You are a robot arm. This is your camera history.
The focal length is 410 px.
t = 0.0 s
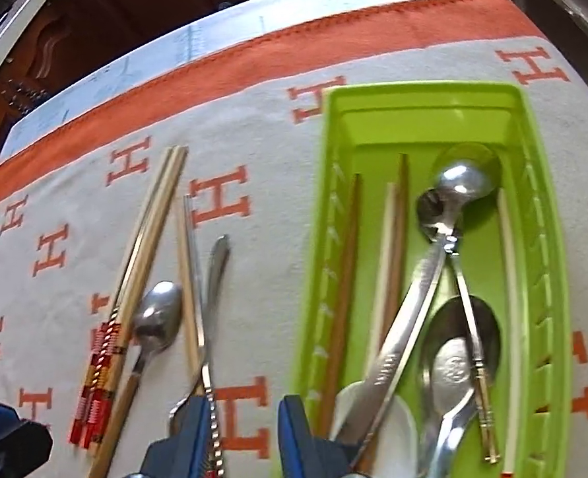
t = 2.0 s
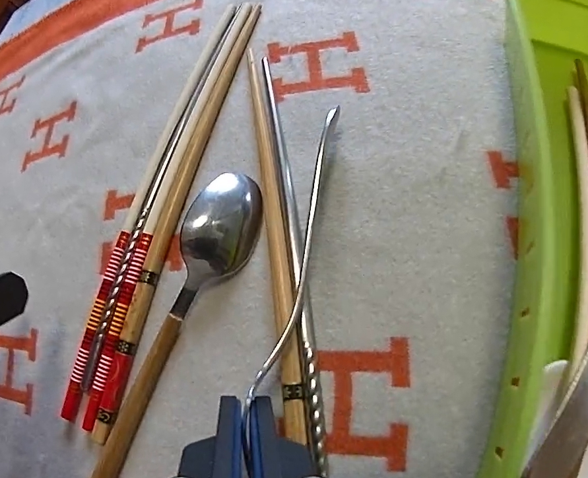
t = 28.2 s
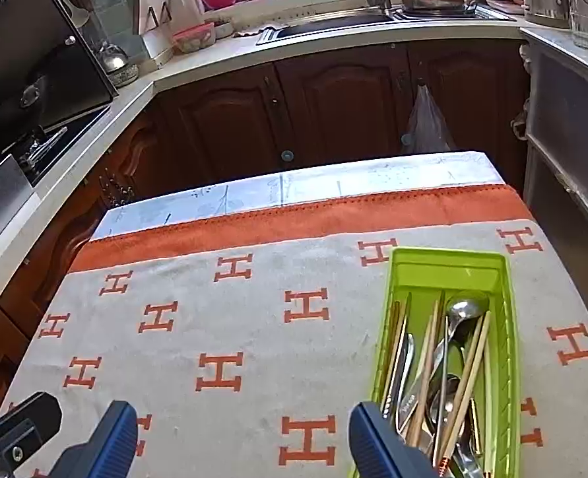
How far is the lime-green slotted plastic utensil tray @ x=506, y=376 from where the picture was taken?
11.0 inches
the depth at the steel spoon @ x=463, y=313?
13.4 inches
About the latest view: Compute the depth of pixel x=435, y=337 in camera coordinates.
13.4 inches
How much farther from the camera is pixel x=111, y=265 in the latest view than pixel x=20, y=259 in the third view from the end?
8.6 inches
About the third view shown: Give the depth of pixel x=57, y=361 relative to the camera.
16.5 inches
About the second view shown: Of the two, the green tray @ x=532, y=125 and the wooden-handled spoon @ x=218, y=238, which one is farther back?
the wooden-handled spoon
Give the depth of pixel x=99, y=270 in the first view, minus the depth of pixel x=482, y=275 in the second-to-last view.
6.1 inches
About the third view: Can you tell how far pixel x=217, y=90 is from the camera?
43.0 inches
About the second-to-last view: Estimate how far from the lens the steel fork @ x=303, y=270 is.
5.7 inches
